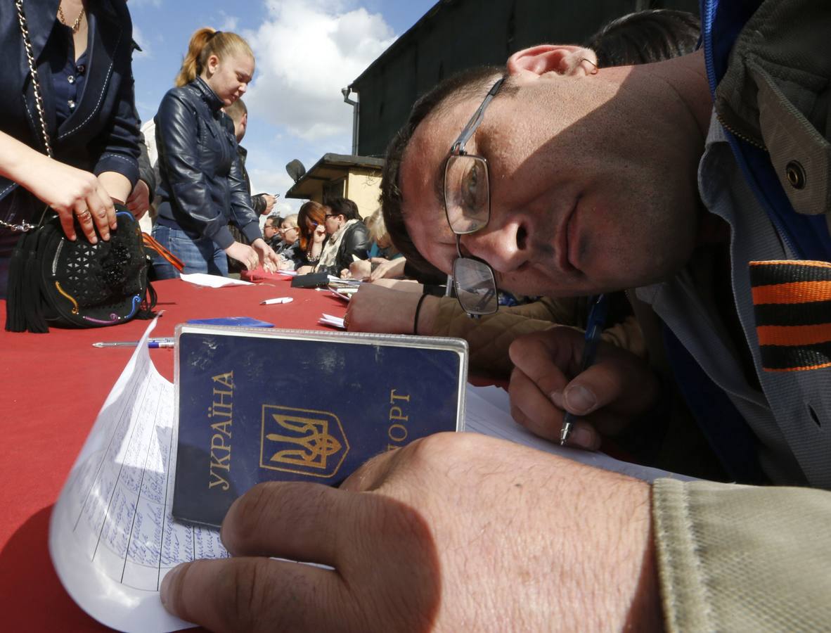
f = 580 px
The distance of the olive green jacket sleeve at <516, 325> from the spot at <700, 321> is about 22 cm.
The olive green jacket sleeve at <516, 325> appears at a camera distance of 63 cm.
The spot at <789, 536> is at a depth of 21 cm.
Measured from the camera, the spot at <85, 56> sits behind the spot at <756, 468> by 32 cm.
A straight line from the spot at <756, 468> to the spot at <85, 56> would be 85 cm long.
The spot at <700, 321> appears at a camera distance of 43 cm.
